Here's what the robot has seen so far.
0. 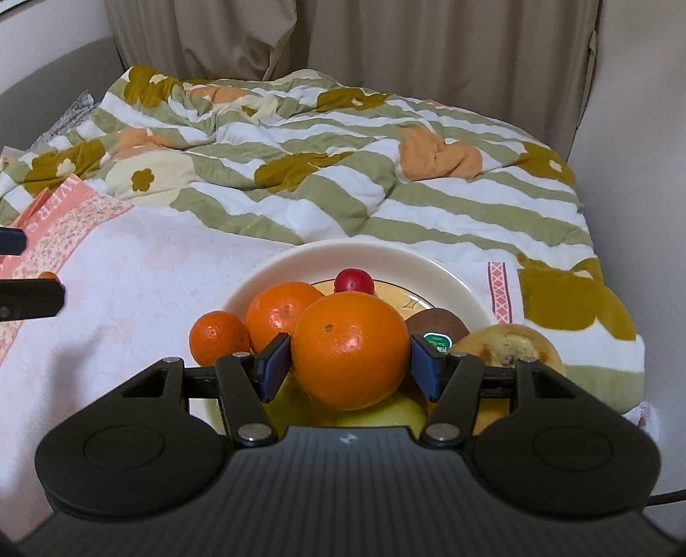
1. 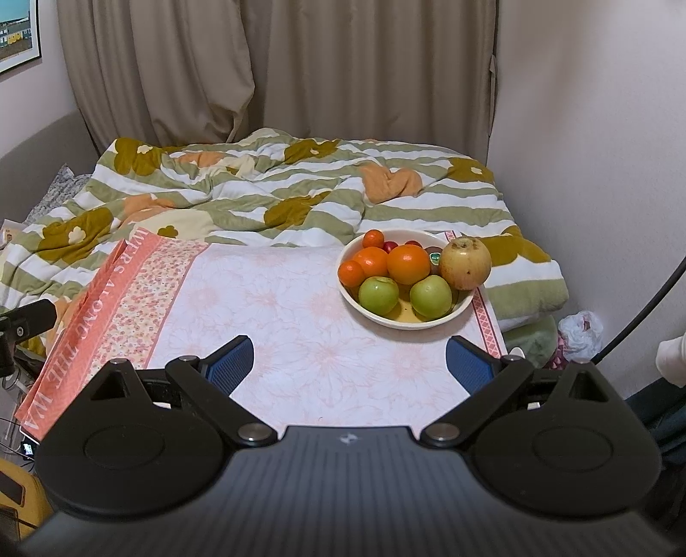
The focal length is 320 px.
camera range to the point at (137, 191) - 98.9 cm
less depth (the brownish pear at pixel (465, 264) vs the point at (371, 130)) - the brownish pear at pixel (465, 264)
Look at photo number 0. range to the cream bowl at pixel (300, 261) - 24.2 cm
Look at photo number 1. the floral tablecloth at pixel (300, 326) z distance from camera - 41.8 cm
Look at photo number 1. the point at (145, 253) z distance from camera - 53.5 cm
